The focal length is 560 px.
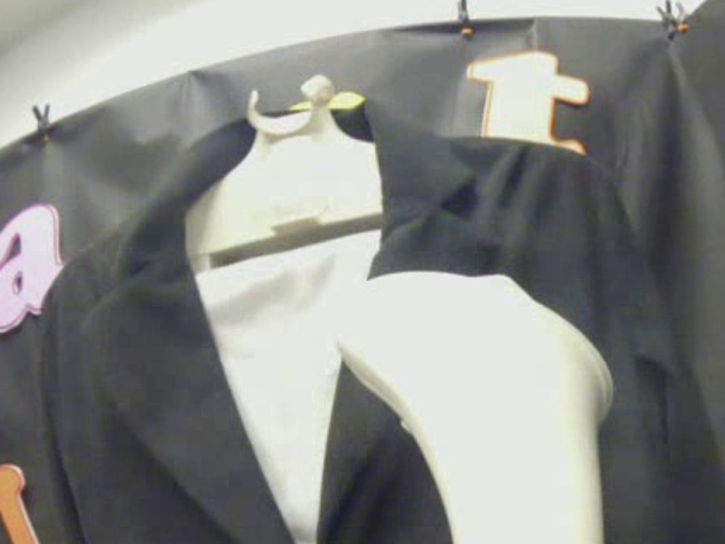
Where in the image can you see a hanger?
(316,124)

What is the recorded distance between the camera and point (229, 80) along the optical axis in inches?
35.13

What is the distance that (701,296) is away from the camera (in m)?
0.724

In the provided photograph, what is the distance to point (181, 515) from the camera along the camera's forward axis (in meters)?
0.271

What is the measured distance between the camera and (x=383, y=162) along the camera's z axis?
0.333 metres

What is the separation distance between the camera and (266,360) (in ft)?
1.007

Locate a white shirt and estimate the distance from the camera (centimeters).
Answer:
(283,352), 30.7 centimeters

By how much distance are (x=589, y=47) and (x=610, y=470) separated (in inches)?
36.77

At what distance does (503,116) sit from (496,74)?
0.352 ft

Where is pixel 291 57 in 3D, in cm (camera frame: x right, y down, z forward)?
(-15.5, -43.5, 90.1)

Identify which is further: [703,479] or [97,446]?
[97,446]

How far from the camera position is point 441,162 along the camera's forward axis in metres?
0.320

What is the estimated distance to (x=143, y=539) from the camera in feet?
0.895

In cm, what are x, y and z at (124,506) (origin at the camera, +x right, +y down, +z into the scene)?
(-15.5, 14.1, 28.4)

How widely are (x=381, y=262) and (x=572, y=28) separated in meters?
0.889

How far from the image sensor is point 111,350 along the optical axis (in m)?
0.308

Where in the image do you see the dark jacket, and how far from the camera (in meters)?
(188, 506), 0.271 meters

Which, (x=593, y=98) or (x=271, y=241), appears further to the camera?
(x=593, y=98)

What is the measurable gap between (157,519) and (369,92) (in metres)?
0.783

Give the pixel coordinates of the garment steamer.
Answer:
(515, 541)

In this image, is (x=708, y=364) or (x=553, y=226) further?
(x=708, y=364)
